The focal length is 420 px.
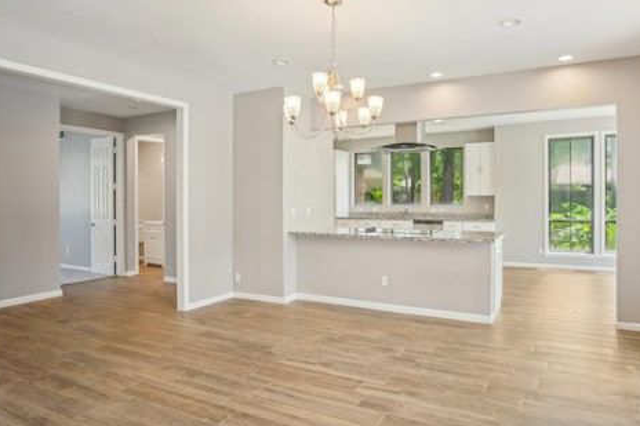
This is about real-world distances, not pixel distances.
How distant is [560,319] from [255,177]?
4.08 meters

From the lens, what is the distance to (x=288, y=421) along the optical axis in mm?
2662

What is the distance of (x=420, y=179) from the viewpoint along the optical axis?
8.95 m

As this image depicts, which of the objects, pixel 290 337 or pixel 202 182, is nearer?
pixel 290 337

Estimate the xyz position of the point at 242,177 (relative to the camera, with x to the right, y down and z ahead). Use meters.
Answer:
(-1.03, -0.50, 5.79)

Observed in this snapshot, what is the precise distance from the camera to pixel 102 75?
4322mm

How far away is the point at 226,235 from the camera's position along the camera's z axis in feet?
19.2

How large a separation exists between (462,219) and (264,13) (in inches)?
240

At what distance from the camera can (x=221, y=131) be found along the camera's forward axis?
5.67 metres

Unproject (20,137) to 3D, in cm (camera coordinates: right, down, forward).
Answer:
(-399, -104, 601)

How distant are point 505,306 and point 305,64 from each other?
3.77m

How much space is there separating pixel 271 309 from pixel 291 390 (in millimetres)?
2252

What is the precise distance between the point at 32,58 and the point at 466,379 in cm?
445

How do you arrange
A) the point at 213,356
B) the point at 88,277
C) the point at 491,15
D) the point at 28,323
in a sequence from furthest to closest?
the point at 88,277
the point at 28,323
the point at 213,356
the point at 491,15

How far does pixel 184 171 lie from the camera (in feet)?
17.1

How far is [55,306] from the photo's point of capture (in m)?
5.74

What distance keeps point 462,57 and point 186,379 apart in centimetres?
381

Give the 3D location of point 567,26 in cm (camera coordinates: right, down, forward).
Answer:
(208, -157, 326)

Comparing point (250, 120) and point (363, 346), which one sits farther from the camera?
point (250, 120)

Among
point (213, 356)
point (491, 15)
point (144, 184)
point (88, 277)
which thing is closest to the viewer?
point (491, 15)

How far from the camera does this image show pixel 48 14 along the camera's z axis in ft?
11.1

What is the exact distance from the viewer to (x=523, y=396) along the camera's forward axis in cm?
282
